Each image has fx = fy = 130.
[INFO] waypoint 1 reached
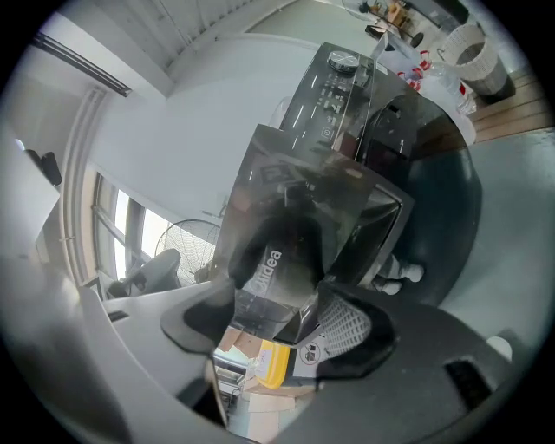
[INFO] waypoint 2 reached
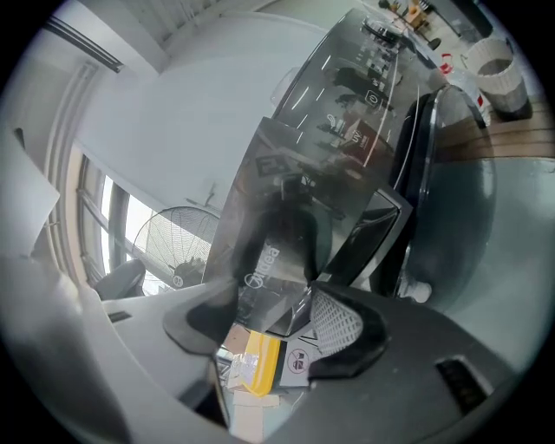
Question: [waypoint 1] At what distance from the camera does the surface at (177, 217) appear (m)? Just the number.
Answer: 0.992

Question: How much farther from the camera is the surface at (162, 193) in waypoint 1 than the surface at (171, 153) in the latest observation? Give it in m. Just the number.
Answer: 0.214

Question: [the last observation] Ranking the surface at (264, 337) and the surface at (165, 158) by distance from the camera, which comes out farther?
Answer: surface at (165, 158)

